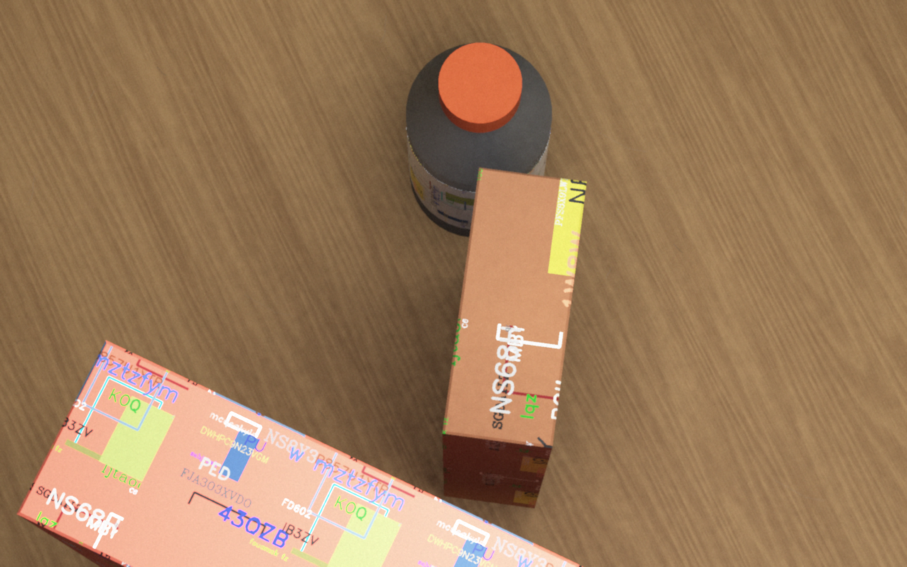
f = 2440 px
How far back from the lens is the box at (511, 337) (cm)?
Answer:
80.7
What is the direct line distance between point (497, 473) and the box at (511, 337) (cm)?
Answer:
9.1
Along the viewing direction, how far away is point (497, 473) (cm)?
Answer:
88.2
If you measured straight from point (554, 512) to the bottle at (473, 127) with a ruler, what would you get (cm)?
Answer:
17.9
